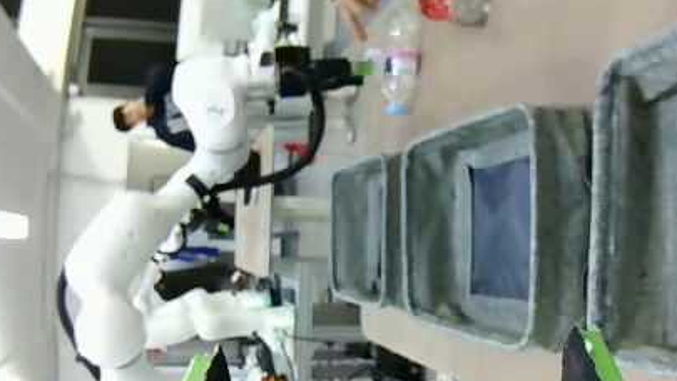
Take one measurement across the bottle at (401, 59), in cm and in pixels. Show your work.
Actual span ~ 17.0 cm
Endpoints: (397, 115), (406, 10)
Span in the image = sqrt((406 - 397)**2 + (115 - 10)**2) = 105 px
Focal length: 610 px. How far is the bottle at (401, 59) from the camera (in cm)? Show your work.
Distance from the camera = focal length * actual span / span in the image = 610 * 17.0 / 105 = 98.8 cm
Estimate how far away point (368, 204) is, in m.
1.111
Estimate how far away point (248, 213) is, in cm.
263.3
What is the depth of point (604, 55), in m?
0.529
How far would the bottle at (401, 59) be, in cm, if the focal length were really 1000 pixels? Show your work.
Distance from the camera = focal length * actual span / span in the image = 1000 * 17.0 / 105 = 161.9 cm
